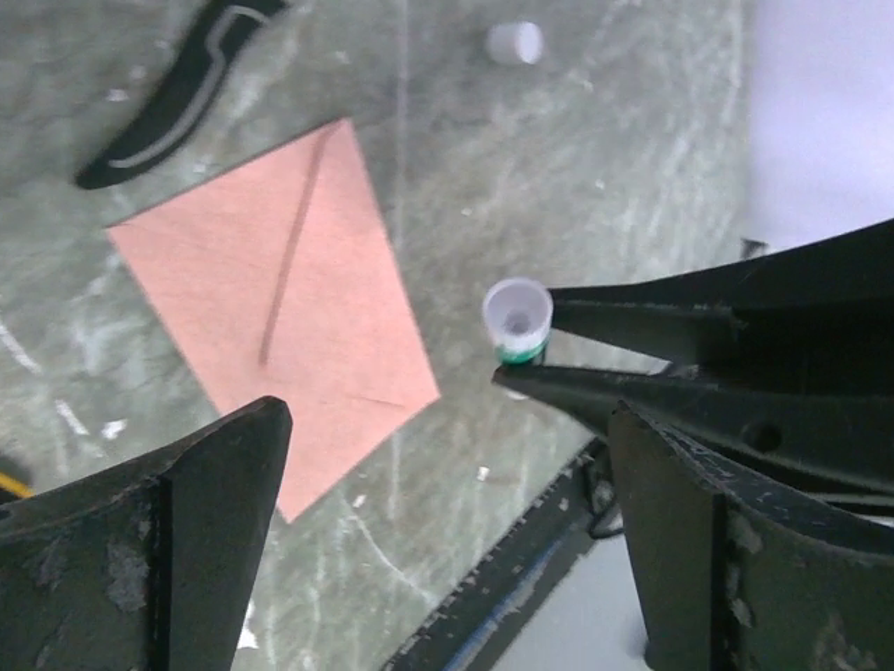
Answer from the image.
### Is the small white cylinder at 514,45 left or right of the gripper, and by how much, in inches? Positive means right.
1.0

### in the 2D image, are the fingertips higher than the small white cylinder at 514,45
no

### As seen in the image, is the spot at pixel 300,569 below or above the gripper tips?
below

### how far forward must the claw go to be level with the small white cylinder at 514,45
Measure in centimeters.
22.9

